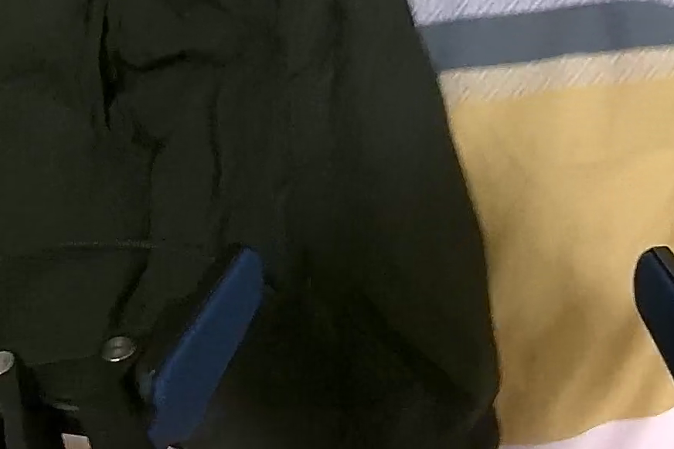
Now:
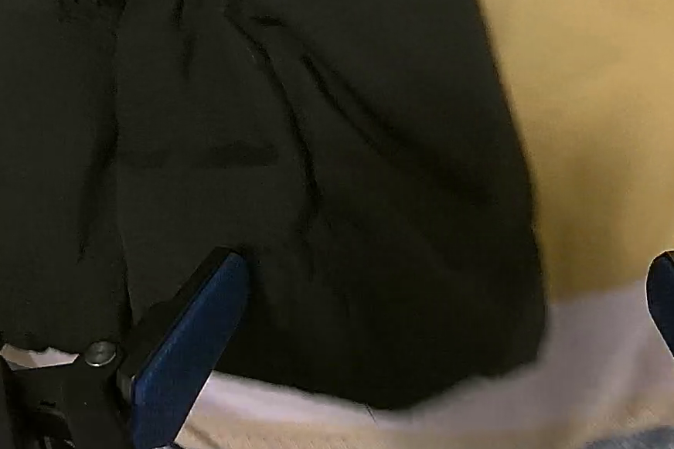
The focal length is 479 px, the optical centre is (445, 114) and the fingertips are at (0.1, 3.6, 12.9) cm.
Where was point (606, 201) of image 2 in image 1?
[548, 383]
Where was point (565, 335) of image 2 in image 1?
out of view
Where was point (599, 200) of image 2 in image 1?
[542, 381]
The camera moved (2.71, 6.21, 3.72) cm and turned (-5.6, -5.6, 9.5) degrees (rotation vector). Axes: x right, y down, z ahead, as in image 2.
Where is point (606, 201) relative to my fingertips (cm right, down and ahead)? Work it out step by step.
Same point in image 1: (548, 383)
Lens distortion: too large to triangulate
Depth by eye ≈ 14.4 cm
Right of the camera ≈ 5.1 cm
Down from the camera ≈ 2.7 cm
From the fingertips = (right, down, depth) − fingertips = (5.1, 2.7, 14.4) − (0.1, 3.6, 12.9) = (5.0, -0.9, 1.5) cm
If I closed now, would that point be between the fingertips? no
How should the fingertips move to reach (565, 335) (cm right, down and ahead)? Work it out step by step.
Same point in image 1: out of view, so can't triangulate
Depth by eye ≈ 14.3 cm
Right of the camera ≈ 4.0 cm
Down from the camera ≈ 7.3 cm
From the fingertips = (right, down, depth) − fingertips = (4.0, 7.3, 14.3) − (0.1, 3.6, 12.9) = (3.9, 3.7, 1.4) cm
If I closed now, would that point be between the fingertips? no
